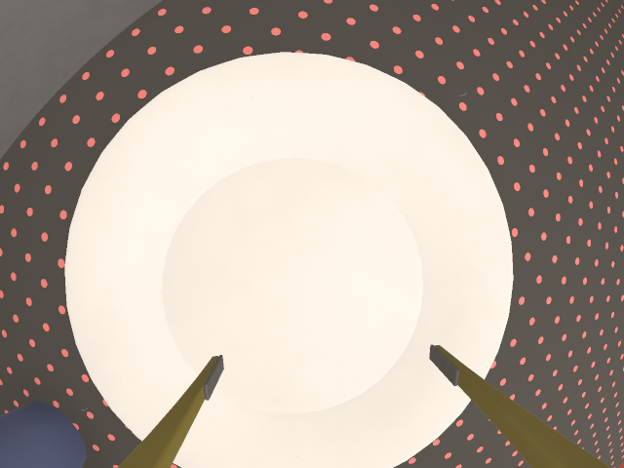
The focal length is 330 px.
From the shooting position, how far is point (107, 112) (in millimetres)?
162

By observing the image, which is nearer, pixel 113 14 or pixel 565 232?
pixel 565 232

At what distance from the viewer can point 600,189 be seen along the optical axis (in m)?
0.204

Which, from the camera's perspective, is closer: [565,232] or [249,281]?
[249,281]

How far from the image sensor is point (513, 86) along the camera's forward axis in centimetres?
19.1

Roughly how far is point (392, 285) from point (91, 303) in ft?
0.546

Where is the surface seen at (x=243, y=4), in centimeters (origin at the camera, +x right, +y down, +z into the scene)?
(-4.0, -14.3, 16.9)

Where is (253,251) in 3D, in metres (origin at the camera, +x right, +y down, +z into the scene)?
(-0.030, 0.009, 0.170)

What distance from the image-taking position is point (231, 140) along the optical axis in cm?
16.3

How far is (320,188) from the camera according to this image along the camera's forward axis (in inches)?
6.82

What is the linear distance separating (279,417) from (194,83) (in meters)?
0.191

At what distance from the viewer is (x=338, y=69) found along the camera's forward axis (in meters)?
0.157

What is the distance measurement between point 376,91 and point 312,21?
6.5 cm

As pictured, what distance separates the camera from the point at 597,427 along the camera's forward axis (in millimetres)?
218

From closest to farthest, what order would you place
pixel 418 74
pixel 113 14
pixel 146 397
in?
pixel 146 397, pixel 418 74, pixel 113 14

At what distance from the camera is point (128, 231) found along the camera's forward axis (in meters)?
0.155

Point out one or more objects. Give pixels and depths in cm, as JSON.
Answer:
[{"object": "plate", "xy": [290, 264], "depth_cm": 17.3}]

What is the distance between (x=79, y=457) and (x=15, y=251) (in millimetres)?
150
